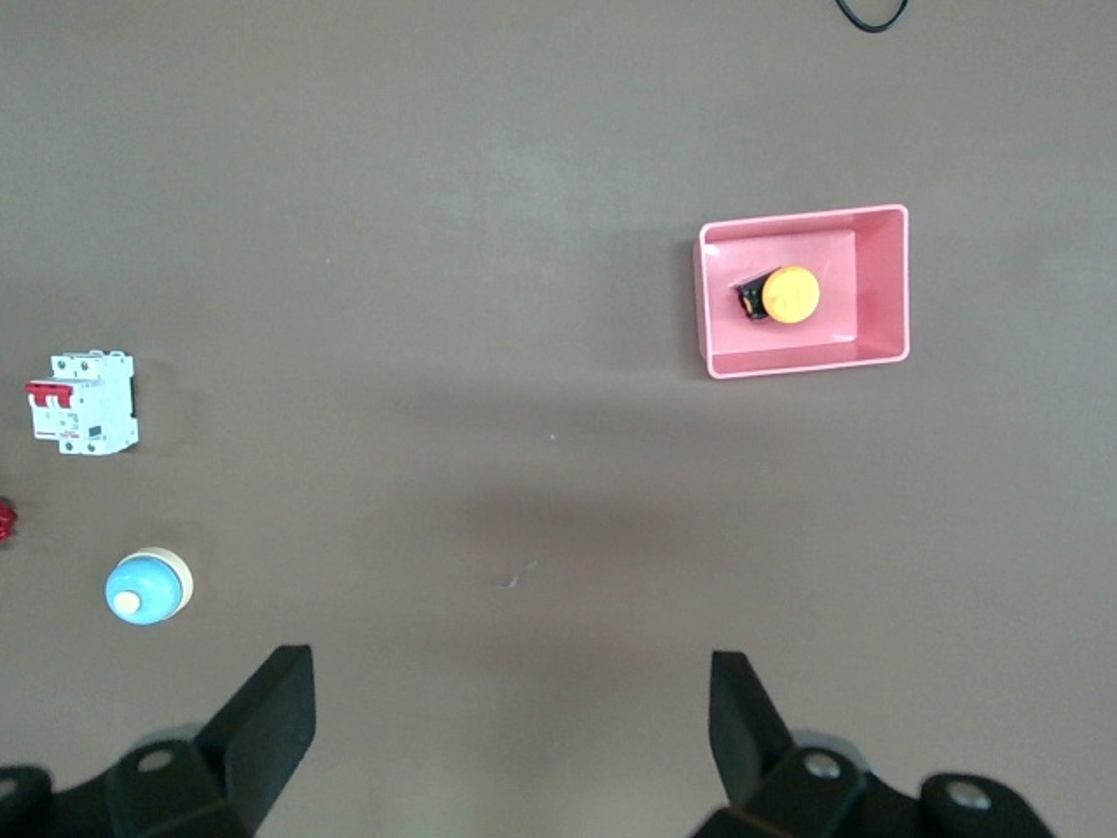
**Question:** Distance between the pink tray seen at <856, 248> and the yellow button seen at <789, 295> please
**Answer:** Approx. 113 millimetres

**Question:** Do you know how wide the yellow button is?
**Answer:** Approx. 40 millimetres

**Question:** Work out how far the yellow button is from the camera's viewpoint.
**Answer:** Approx. 462 millimetres

